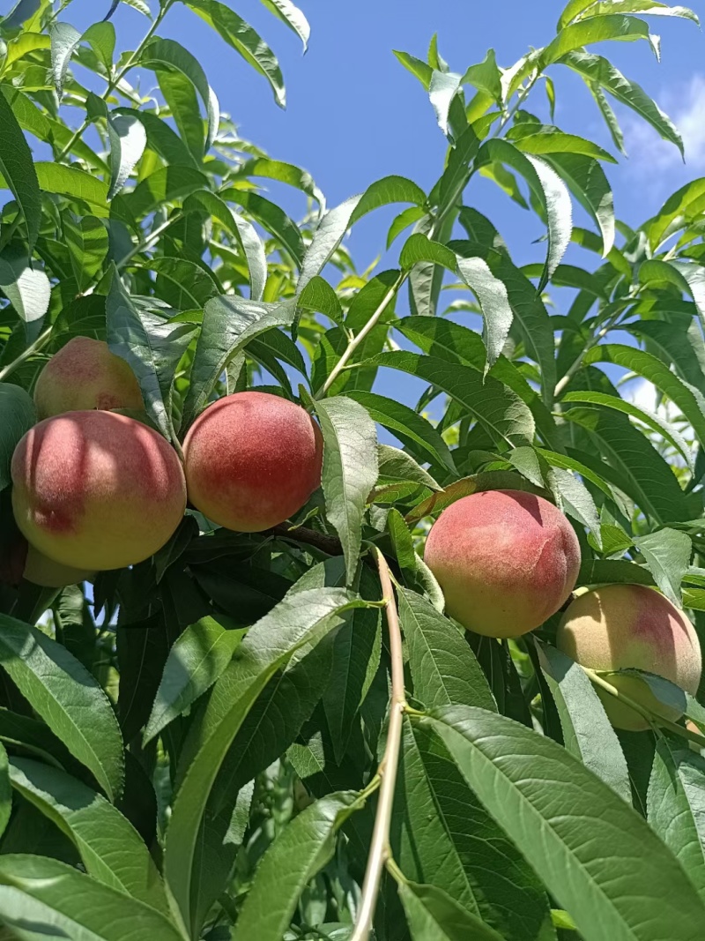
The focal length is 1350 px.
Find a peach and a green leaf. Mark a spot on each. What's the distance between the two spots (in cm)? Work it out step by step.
Peach: pixel (96, 489), depth ≈ 53.3 cm
Green leaf: pixel (233, 713), depth ≈ 43.3 cm
Difference in the image plane ≈ 9.4 cm
Depth difference = 53.3 − 43.3 = 10.0 cm
Distance = √(difference in the image plane² + depth difference²) = √(9.4² + 10.0²) = 13.7 cm
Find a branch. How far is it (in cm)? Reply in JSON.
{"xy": [362, 334], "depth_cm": 65.7}
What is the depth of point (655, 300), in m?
0.784
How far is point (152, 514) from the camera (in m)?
0.540
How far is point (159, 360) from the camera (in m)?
0.562
